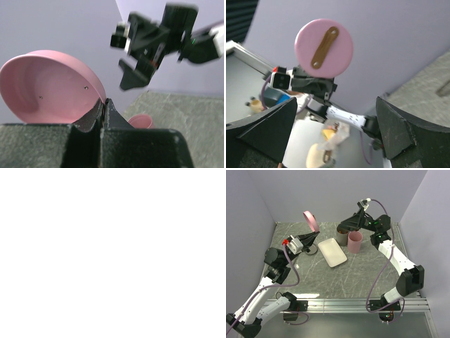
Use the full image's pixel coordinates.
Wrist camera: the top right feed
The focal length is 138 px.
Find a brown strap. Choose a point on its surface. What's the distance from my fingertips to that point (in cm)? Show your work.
Where the fingertips would meet: at (335, 100), depth ≈ 14.9 cm
Brown strap: at (325, 47), depth ≈ 24.1 cm
Forward = object depth - fingertip depth = 24.1 - 14.9 = 9.2 cm
Right of the fingertips ≈ -2.2 cm
Down from the fingertips ≈ -8.1 cm
Straight-line distance = √(forward² + right² + down²) = √(9.2² + (-2.2)² + (-8.1)²) = 12.5 cm
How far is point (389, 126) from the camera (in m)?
0.105
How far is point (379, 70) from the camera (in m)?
0.793
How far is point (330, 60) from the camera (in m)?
0.249
